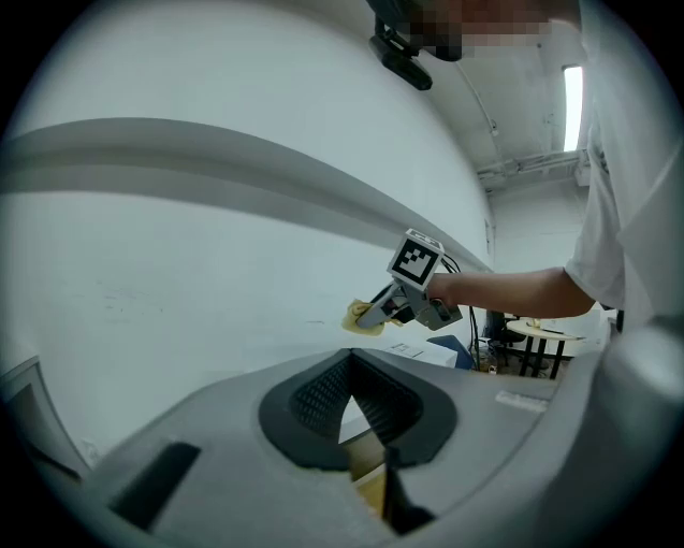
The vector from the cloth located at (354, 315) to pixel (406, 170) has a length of 76.1 centimetres.
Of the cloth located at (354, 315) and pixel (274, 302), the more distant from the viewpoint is pixel (274, 302).
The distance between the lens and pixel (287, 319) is 53.3 centimetres.
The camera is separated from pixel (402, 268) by 22.5 centimetres.
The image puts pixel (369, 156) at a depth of 54.9 centimetres.
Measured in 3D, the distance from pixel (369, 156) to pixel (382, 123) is 29.3 centimetres.
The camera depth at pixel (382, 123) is 60.4 centimetres.
